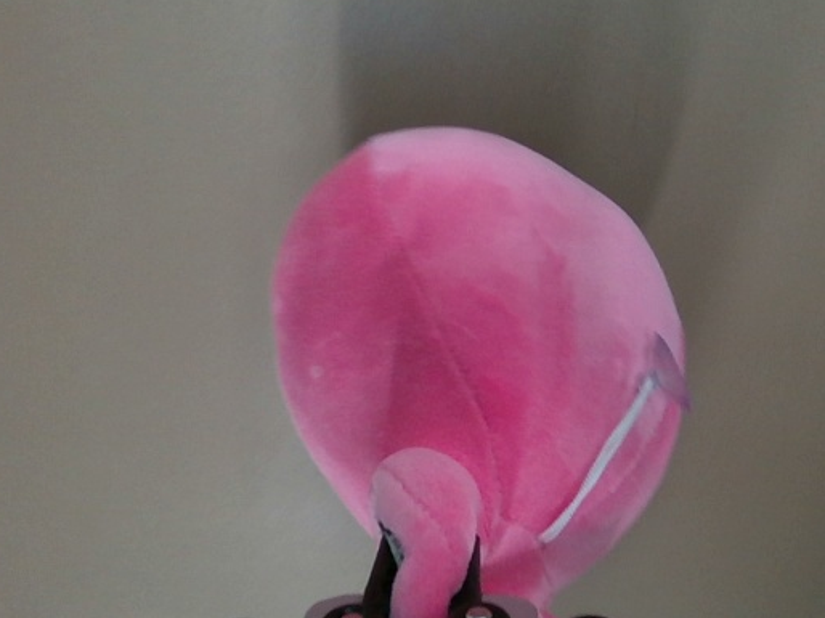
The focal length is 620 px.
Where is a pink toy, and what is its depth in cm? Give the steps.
Position in the image: (483, 345)
Opposite edges: (408, 130), (558, 588)
Apparent span = √((558 − 408)² + (588 − 130)²) = 482 px
Physical span ≈ 14.5 cm
Distance from the camera = focal length × physical span / apparent span = 620 × 14.5 / 482 = 18.7 cm
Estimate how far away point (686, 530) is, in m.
0.45
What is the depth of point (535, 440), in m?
0.18
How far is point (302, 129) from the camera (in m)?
0.30
